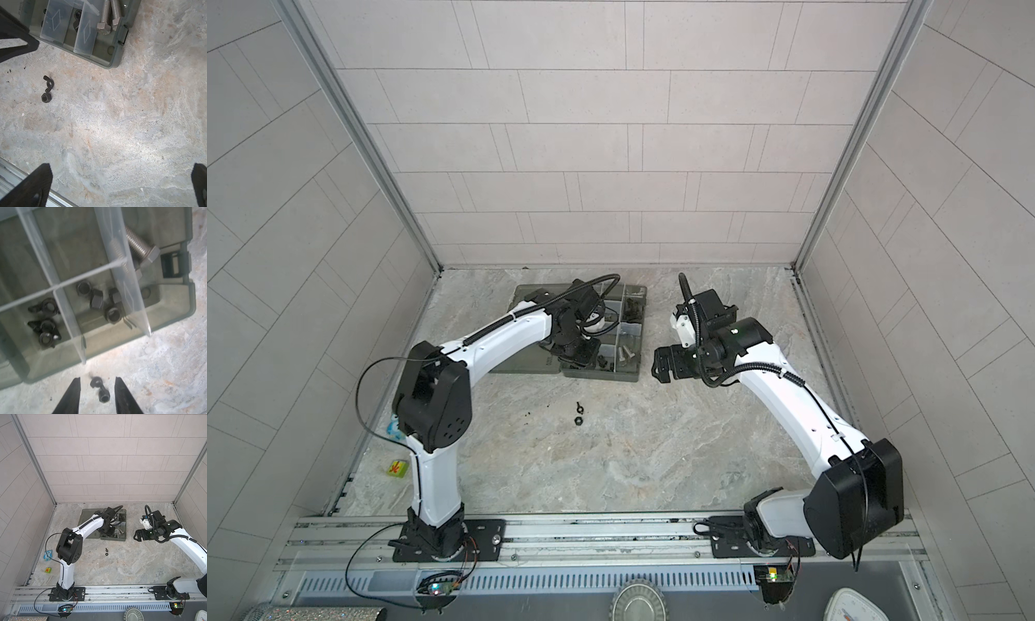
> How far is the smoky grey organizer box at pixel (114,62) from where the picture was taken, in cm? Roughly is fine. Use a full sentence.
Along the camera's viewing axis, the smoky grey organizer box at pixel (114,62) is 22 centimeters out.
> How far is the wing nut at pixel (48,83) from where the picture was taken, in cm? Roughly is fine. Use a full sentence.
Along the camera's viewing axis, the wing nut at pixel (48,83) is 32 centimeters out.
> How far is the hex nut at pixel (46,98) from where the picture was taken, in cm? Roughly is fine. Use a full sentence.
Along the camera's viewing axis, the hex nut at pixel (46,98) is 32 centimeters out.
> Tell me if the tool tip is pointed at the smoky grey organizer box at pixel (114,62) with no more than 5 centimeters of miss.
Yes
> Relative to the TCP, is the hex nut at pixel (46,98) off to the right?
No
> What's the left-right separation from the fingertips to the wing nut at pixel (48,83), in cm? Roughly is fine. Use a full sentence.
With respect to the gripper tips, the lateral displacement of the wing nut at pixel (48,83) is 15 centimeters left.
